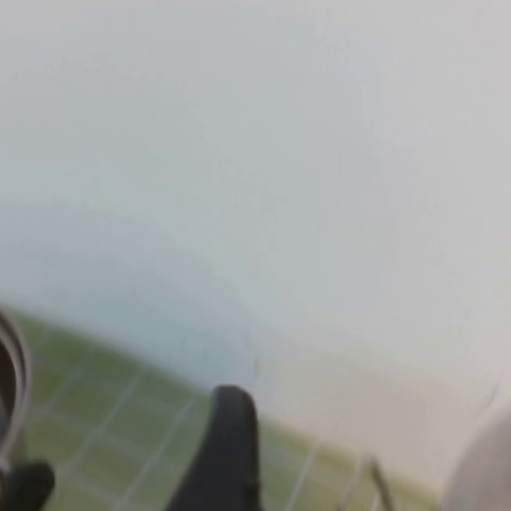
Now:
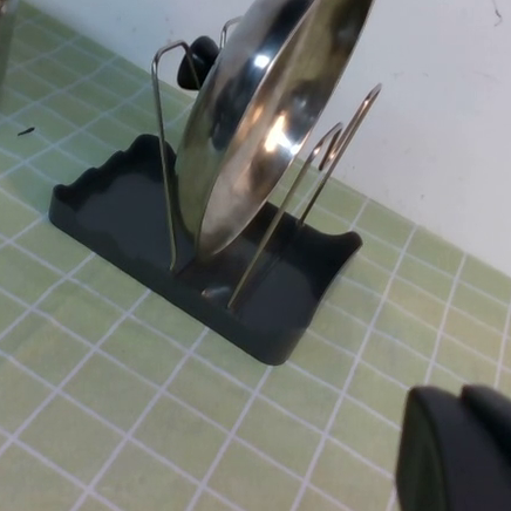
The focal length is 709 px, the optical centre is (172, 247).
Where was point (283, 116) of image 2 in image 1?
out of view
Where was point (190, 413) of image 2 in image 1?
out of view
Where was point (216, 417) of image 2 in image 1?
out of view
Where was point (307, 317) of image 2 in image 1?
out of view
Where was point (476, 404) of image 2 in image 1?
on the gripper
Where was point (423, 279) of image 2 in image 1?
out of view
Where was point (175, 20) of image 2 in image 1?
[253, 344]
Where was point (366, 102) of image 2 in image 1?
out of view
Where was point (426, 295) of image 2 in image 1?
out of view
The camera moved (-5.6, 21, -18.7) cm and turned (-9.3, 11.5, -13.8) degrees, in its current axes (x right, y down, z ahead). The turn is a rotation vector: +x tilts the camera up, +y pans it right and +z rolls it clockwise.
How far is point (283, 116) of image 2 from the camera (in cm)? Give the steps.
In image 1: out of view, so can't triangulate
Estimated depth ≈ 52.0 cm
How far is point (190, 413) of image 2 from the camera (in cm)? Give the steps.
In image 1: out of view, so can't triangulate
Estimated depth ≈ 41.1 cm
